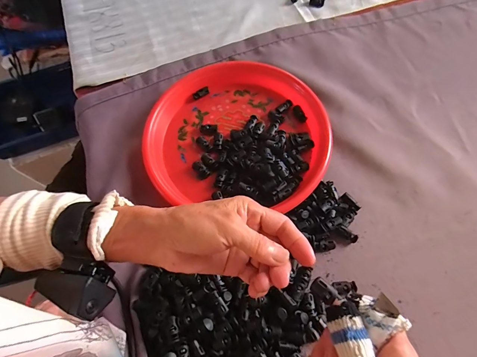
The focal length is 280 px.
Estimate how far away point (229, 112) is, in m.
0.393
